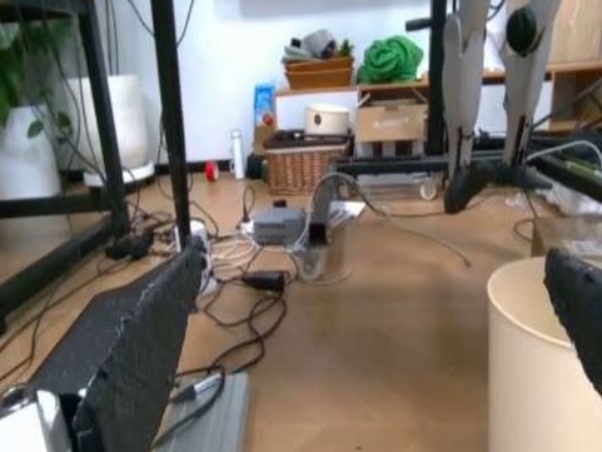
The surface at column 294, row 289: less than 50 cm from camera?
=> No
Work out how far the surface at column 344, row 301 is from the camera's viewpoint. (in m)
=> About 1.136 m
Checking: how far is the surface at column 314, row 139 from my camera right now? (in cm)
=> About 203.8 cm
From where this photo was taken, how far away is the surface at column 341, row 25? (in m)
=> About 2.454 m
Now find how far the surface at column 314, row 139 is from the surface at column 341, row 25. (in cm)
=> About 73.2 cm
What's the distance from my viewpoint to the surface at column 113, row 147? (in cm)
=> About 174.8 cm
